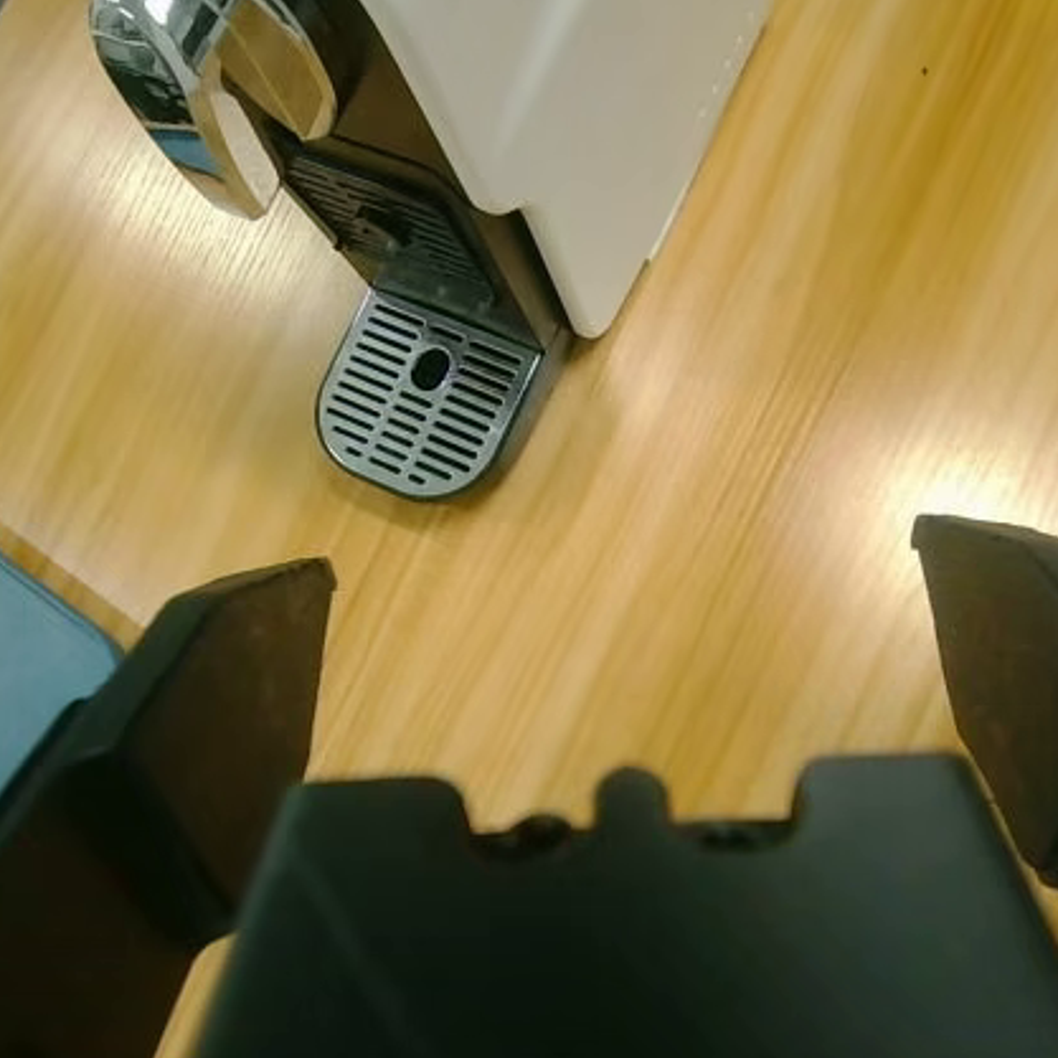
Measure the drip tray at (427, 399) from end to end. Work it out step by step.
Real span ≈ 7.6 cm
Opposite edges: (383, 487), (457, 318)
Span in pixels = √((457 - 383)² + (487 - 318)²) = 184 px
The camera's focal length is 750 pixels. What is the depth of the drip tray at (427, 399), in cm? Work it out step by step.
Depth = focal length × real span / span in pixels = 750 × 7.6 / 184 = 31.0 cm
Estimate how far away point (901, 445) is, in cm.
30.0
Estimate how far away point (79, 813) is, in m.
0.071
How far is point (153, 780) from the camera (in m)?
0.076
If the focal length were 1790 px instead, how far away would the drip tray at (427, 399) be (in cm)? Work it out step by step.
Depth = focal length × real span / span in pixels = 1790 × 7.6 / 184 = 73.9 cm
